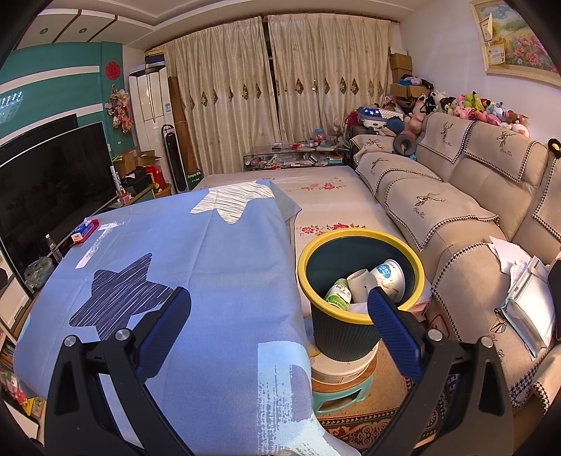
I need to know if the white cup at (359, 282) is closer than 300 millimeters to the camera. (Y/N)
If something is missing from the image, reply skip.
N

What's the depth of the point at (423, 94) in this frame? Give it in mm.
Seen from the camera, the point at (423, 94) lies at a depth of 1551 millimeters.

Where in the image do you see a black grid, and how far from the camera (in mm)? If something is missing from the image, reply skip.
skip

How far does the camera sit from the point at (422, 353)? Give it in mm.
The depth at the point at (422, 353) is 54 millimeters.

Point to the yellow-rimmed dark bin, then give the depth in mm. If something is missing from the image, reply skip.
(345, 337), 343 millimeters

